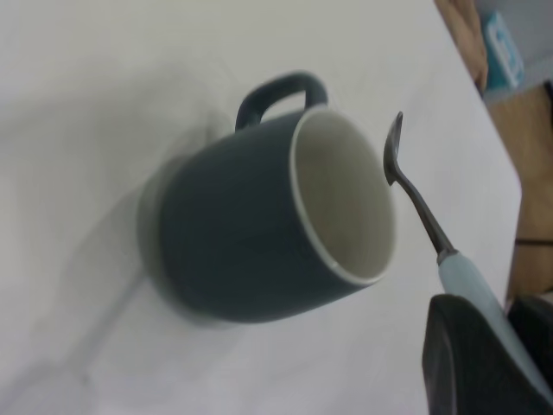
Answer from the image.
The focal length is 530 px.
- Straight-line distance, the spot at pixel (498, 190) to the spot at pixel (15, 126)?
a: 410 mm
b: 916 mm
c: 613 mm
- c
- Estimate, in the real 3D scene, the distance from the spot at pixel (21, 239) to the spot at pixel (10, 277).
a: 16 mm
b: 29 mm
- a
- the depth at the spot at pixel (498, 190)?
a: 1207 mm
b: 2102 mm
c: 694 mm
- c
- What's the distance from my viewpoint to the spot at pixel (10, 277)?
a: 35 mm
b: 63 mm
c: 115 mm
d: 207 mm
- d
